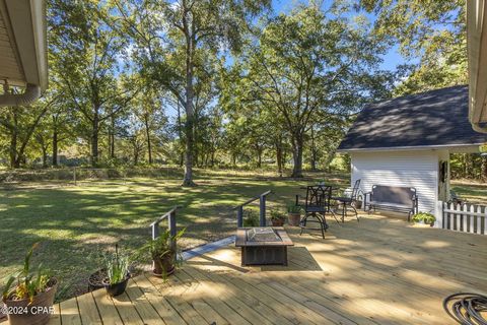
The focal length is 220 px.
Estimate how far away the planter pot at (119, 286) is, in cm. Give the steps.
Endpoints: (104, 286), (130, 277)
Real size ≈ 30.3 cm
Apparent size = √((130 − 104)² + (286 − 277)²) = 28 px
Depth = focal length × real size ÷ apparent size = 220 × 30.3 ÷ 28 = 238.1 cm
